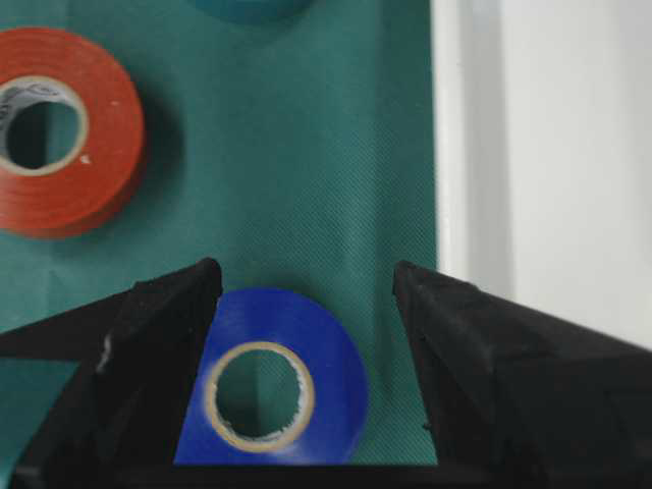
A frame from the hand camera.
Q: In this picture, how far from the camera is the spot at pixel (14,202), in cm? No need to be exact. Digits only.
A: 22
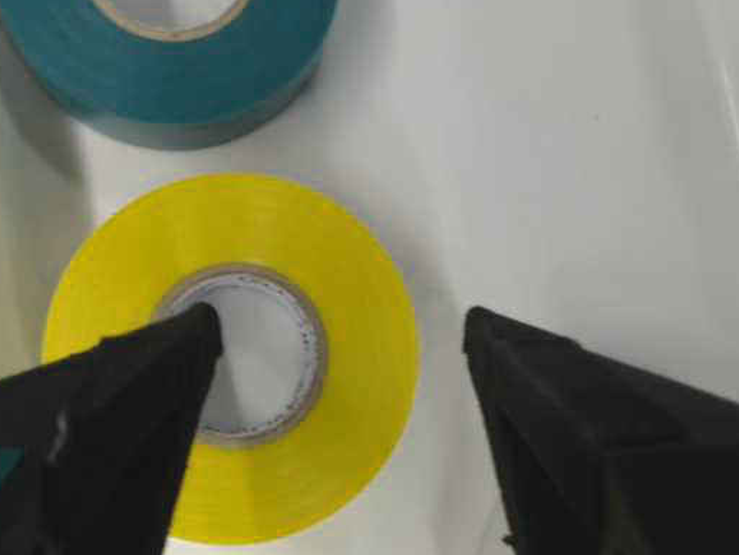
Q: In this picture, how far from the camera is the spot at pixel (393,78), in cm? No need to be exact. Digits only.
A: 22
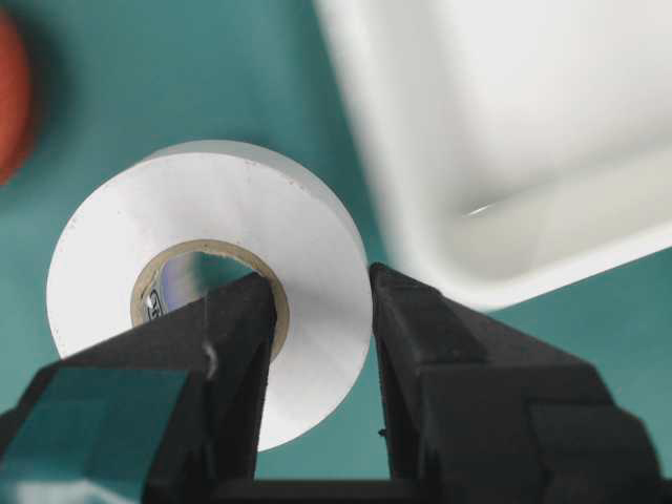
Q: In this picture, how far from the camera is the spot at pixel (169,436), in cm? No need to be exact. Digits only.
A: 8
